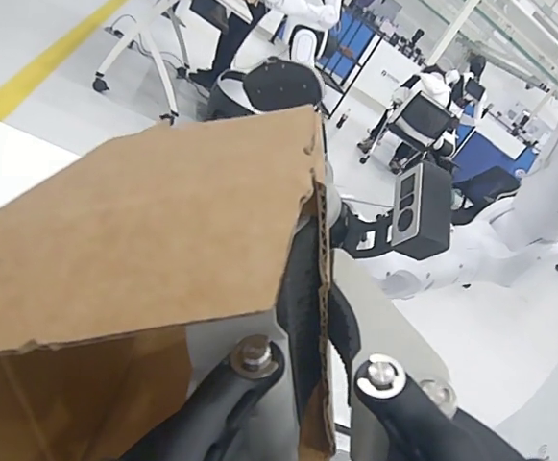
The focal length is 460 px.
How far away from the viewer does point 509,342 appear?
116.20 inches

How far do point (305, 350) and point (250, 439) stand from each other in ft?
0.12

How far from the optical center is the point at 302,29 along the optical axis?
9.137ft

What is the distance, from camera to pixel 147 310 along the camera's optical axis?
7.2 centimetres

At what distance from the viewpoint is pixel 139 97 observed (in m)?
2.90

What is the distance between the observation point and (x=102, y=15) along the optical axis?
3.72 m

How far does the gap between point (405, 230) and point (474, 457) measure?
26.0cm

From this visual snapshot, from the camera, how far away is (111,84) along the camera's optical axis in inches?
111.33

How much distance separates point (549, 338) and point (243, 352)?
397.1 centimetres

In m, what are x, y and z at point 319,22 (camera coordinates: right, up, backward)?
(0.227, 1.166, -2.602)

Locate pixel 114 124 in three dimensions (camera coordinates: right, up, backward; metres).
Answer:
(-0.849, 0.551, -2.474)

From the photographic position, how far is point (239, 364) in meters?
0.09

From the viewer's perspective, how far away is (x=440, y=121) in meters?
3.83

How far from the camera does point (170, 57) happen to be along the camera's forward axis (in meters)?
3.65

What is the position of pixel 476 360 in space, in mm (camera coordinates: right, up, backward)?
(1150, -758, -2546)
